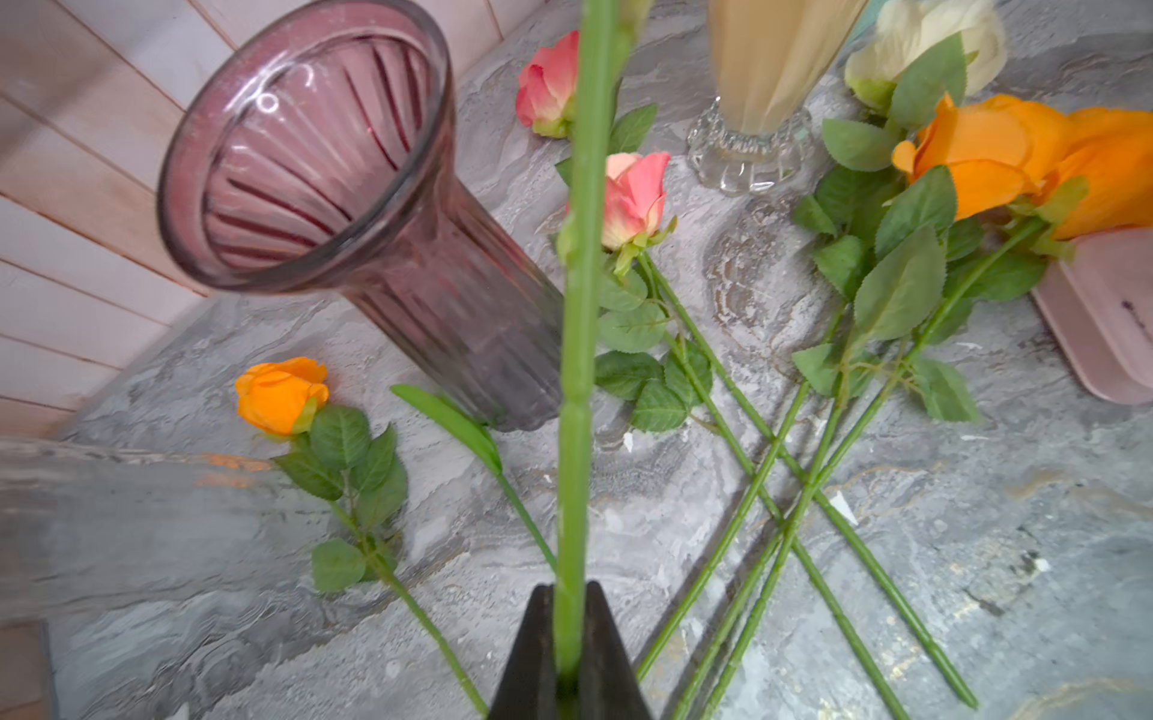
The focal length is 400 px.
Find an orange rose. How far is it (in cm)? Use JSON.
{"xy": [282, 391], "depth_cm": 30.1}
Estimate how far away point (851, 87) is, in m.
0.30
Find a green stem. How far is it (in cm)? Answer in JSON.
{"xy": [506, 486], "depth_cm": 28.7}
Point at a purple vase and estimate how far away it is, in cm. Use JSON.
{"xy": [314, 193], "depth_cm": 15.2}
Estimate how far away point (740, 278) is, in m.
0.29
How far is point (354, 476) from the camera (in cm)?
30.9
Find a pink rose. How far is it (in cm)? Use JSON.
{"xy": [546, 98], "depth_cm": 32.5}
